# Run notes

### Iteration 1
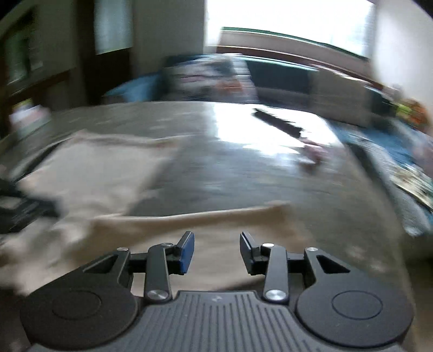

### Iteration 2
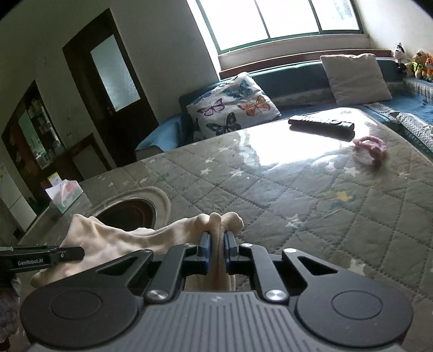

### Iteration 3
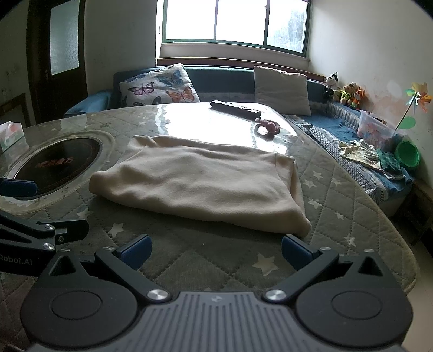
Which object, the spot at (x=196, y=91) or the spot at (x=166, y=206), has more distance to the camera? Of the spot at (x=196, y=91) and the spot at (x=166, y=206), the one sitting further away is the spot at (x=196, y=91).
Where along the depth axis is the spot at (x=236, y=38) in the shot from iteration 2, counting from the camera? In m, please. The distance from the camera to the spot at (x=236, y=38) in the shot from iteration 2 is 2.05m.
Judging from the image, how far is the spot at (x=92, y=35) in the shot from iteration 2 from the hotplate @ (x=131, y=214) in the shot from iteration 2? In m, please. Measured in 3D, the distance from the spot at (x=92, y=35) in the shot from iteration 2 to the hotplate @ (x=131, y=214) in the shot from iteration 2 is 2.76m.
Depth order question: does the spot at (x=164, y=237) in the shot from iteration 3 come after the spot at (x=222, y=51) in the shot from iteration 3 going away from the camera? no
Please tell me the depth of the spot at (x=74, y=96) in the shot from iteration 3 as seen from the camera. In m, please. The spot at (x=74, y=96) in the shot from iteration 3 is at a depth of 1.72m.
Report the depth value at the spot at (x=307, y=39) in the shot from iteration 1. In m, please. The depth of the spot at (x=307, y=39) in the shot from iteration 1 is 1.87m.
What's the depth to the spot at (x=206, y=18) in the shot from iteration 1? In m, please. The picture puts the spot at (x=206, y=18) in the shot from iteration 1 at a depth of 1.38m.
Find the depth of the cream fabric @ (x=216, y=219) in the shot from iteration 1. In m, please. The distance between the lens and the cream fabric @ (x=216, y=219) in the shot from iteration 1 is 0.22m.
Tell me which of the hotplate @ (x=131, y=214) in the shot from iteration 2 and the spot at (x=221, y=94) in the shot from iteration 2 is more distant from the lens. Ranking the hotplate @ (x=131, y=214) in the shot from iteration 2 and the spot at (x=221, y=94) in the shot from iteration 2 by depth, the farther comes out as the spot at (x=221, y=94) in the shot from iteration 2.
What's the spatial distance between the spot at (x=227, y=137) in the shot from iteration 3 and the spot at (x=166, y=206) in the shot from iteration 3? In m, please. The spot at (x=227, y=137) in the shot from iteration 3 and the spot at (x=166, y=206) in the shot from iteration 3 sit about 0.25m from each other.
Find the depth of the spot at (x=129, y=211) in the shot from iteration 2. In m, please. The z-distance from the camera to the spot at (x=129, y=211) in the shot from iteration 2 is 0.39m.
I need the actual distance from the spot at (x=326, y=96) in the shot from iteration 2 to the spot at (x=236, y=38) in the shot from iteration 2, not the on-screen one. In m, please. distance from the spot at (x=326, y=96) in the shot from iteration 2 to the spot at (x=236, y=38) in the shot from iteration 2 is roughly 1.43m
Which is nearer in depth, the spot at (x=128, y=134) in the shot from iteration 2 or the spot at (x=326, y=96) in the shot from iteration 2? Looking at the spot at (x=128, y=134) in the shot from iteration 2 and the spot at (x=326, y=96) in the shot from iteration 2, what sits nearer the lens is the spot at (x=326, y=96) in the shot from iteration 2.
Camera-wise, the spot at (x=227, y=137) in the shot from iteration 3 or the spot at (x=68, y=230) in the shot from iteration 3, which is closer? Of the spot at (x=227, y=137) in the shot from iteration 3 and the spot at (x=68, y=230) in the shot from iteration 3, the camera is closer to the spot at (x=68, y=230) in the shot from iteration 3.
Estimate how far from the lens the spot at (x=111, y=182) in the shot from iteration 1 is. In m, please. The depth of the spot at (x=111, y=182) in the shot from iteration 1 is 0.27m.
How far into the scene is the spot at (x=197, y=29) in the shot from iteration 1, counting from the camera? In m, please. The spot at (x=197, y=29) in the shot from iteration 1 sits 1.47m from the camera.
